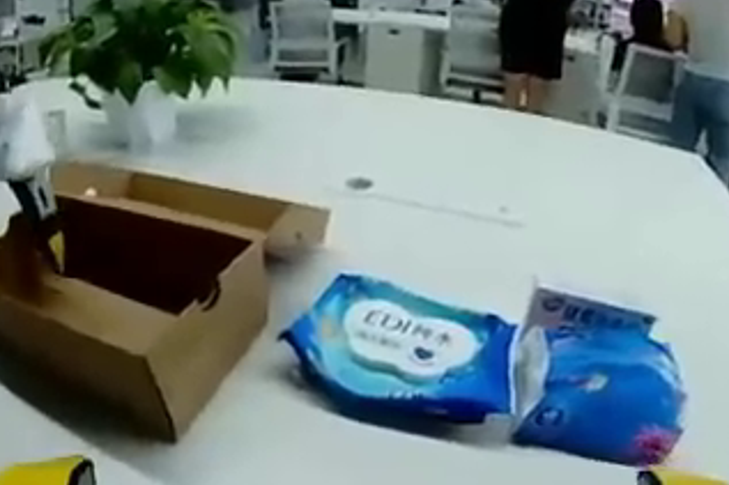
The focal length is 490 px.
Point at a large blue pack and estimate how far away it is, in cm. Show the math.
Location: (382, 348)
Edge pixels: (295, 322), (508, 390)
Apparent size = √((508 − 295)² + (390 − 322)²) = 224 px
Real size ≈ 17.2 cm
Depth = focal length × real size / apparent size = 490 × 17.2 / 224 = 37.6 cm
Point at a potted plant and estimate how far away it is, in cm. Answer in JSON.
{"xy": [148, 49], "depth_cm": 73.2}
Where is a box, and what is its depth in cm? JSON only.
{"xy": [152, 309], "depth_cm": 44.3}
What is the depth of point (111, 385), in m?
0.308
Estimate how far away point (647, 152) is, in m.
0.963
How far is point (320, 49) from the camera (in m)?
3.331
